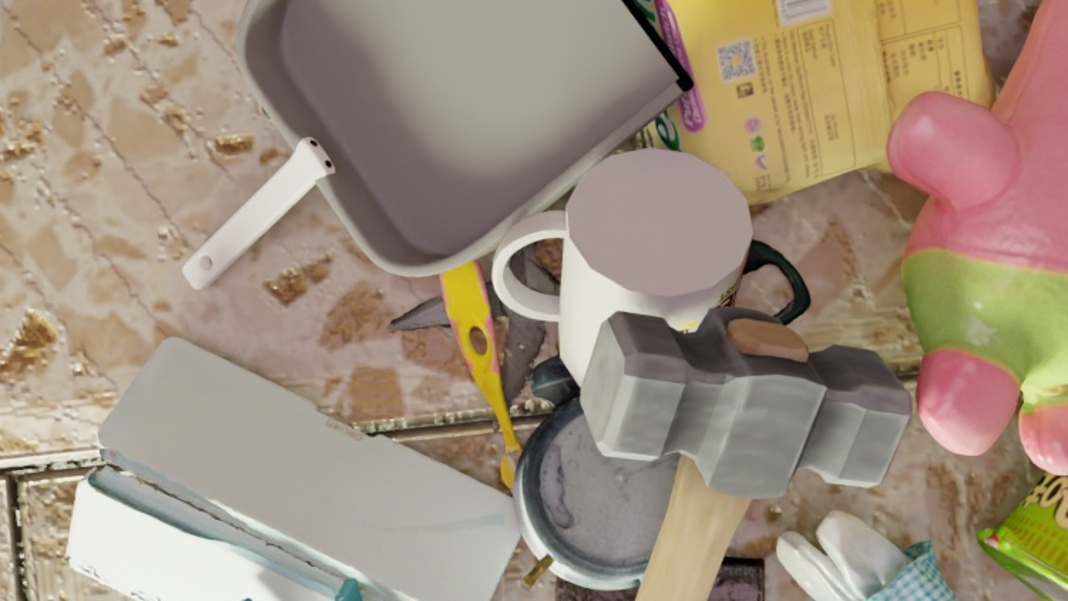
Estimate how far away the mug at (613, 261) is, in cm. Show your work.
Endpoints: (528, 318), (725, 174)
Real size: about 10.4 cm
Apparent size = sqrt((725 - 528)^2 + (318 - 174)^2) = 244 px
Focal length: about 1310 px
Depth = focal length * real size / apparent size = 1310 * 10.4 / 244 = 55.8 cm
